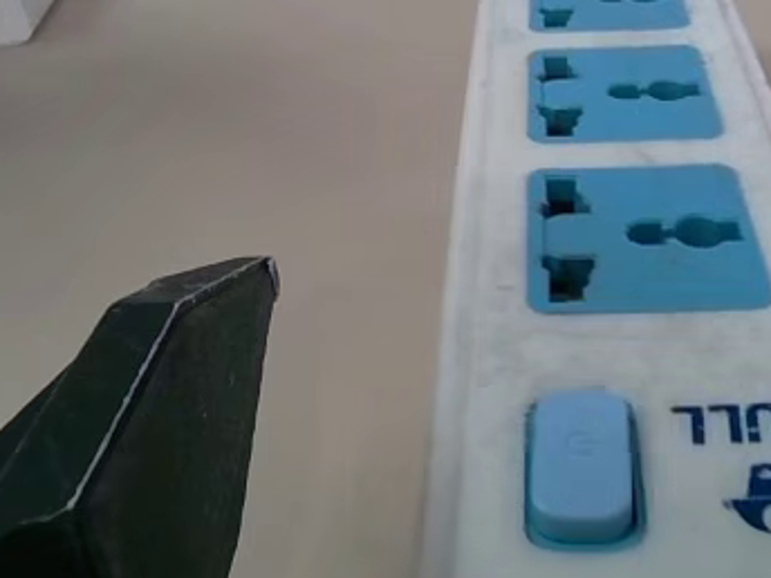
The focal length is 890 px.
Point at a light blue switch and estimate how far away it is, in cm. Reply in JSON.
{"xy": [581, 498], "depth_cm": 9.2}
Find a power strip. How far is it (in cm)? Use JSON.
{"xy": [655, 469], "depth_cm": 9.6}
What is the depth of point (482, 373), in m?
0.111
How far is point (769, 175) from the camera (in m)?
0.149
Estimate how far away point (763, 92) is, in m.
0.171
